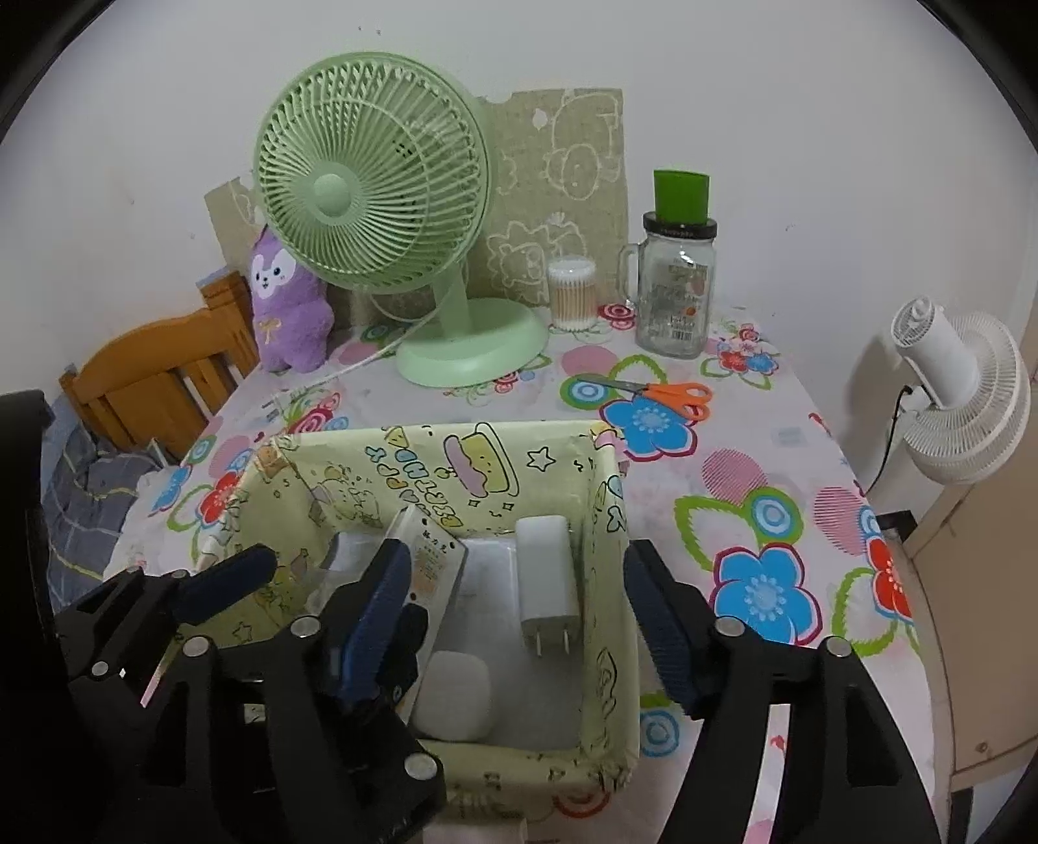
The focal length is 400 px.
Input: Which of these two is further from the camera: the green desk fan, the white rounded case? Format: JSON
Output: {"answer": "green desk fan"}
Input: Would the white charger plug go between two walls 0.05 m apart? Format: JSON
Output: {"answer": true}
